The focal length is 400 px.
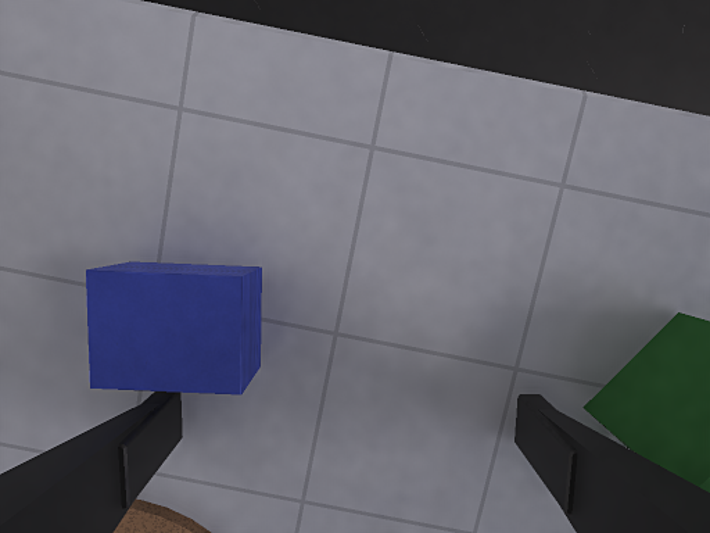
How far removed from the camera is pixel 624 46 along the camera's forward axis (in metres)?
0.716

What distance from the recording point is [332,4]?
2.340 feet

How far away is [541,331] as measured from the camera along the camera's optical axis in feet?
0.390

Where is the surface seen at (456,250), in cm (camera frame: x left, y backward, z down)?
(-3.0, -11.6, -0.5)

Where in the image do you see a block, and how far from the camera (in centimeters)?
(174, 326), 9.9 centimeters

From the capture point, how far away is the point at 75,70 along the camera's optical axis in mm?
112

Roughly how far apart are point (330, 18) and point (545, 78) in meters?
0.400

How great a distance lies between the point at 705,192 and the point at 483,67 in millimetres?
708

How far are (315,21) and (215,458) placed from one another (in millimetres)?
773

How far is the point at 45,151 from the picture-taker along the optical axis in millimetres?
114

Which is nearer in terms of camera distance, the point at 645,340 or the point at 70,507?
the point at 70,507

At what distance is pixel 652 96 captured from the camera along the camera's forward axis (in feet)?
2.378

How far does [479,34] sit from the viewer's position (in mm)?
716

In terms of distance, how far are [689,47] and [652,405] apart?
35.75 inches

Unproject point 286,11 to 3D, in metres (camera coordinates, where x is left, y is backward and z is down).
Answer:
(0.122, -0.715, -0.453)

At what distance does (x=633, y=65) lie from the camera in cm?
71.9

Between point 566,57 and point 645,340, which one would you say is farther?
point 566,57
